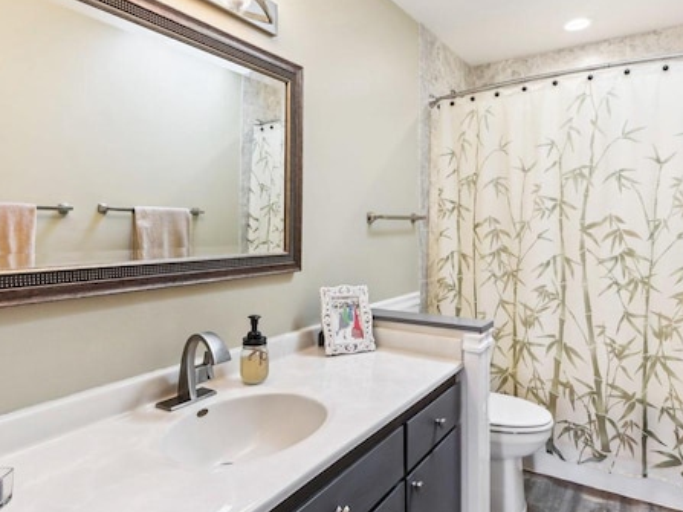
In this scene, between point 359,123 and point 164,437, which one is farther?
point 359,123

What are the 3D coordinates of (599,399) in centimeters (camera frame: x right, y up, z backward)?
(124, -68, -219)

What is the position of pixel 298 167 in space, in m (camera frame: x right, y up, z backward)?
(-0.15, 0.33, -1.67)

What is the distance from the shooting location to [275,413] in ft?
4.21

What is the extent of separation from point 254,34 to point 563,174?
5.24ft

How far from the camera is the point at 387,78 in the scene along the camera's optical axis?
222 centimetres

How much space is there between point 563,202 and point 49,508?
2.24 meters

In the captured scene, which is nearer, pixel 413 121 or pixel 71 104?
pixel 71 104

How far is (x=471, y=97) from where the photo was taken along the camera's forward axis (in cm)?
249

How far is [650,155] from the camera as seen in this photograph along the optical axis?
201 cm

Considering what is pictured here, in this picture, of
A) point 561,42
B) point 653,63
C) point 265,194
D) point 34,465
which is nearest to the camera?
point 34,465

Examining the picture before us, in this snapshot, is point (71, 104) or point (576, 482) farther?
point (576, 482)

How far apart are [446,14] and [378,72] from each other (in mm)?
603

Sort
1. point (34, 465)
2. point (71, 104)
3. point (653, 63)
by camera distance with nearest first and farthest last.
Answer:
point (34, 465) < point (71, 104) < point (653, 63)

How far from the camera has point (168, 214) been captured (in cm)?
129

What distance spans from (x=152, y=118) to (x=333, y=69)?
89 cm

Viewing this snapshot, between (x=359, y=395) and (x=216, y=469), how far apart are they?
46cm

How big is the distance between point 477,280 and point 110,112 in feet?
6.38

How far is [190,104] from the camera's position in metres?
1.33

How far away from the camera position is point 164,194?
1.27 m

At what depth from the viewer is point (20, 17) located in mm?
972

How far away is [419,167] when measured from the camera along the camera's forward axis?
8.25 feet

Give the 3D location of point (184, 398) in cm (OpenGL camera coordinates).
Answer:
(-40, -36, -119)
